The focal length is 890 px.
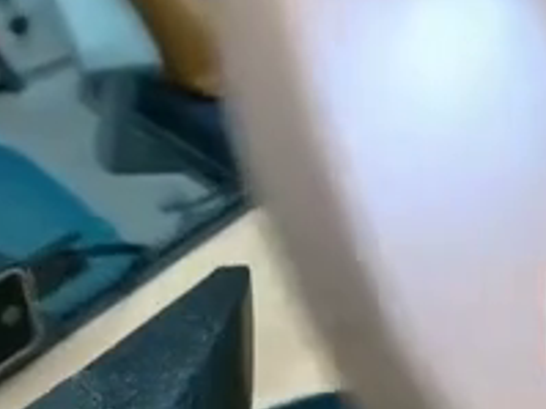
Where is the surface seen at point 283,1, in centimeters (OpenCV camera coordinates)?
(0.1, -2.3, 9.9)

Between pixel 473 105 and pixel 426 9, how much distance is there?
0.079 ft

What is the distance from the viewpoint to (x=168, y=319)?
0.294 feet

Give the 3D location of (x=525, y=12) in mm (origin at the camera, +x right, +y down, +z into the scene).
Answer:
(62, -47, 214)

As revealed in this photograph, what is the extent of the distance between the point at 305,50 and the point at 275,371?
0.33 m

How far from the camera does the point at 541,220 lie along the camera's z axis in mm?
201

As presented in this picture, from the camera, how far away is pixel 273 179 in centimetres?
10.7

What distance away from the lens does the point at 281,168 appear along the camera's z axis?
4.13 inches

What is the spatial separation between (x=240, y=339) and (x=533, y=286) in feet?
0.37

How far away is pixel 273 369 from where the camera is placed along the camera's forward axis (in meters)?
0.42

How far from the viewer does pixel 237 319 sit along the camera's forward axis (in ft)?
0.30

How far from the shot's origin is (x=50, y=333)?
0.43 m

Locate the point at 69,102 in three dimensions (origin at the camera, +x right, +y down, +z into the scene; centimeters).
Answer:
(-53.6, -27.3, 240.1)

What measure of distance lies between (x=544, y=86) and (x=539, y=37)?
0.01m

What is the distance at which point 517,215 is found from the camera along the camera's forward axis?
196 millimetres

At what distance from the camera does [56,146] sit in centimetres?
219.0
